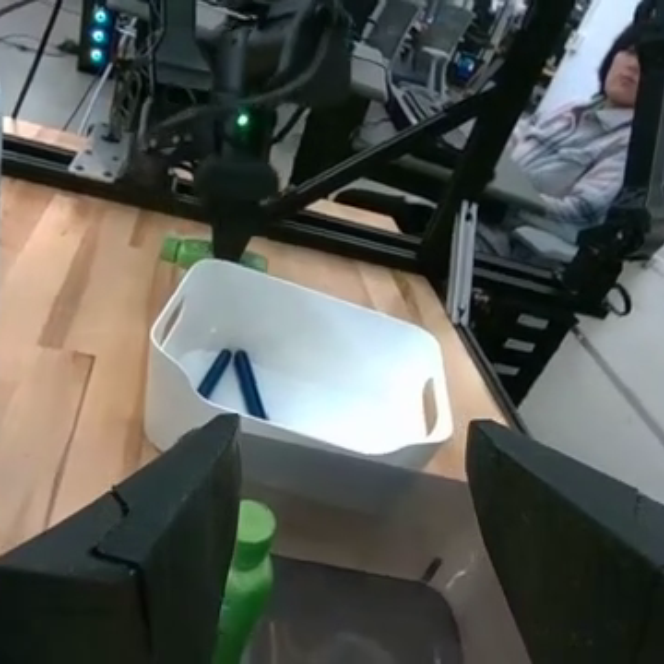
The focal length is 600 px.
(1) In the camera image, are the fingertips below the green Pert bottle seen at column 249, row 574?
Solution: No.
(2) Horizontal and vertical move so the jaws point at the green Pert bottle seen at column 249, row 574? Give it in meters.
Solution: The offset is 0.031 m left and 0.115 m down.
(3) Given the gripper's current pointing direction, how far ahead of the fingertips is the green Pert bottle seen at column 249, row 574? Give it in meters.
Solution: Something like 0.095 m.
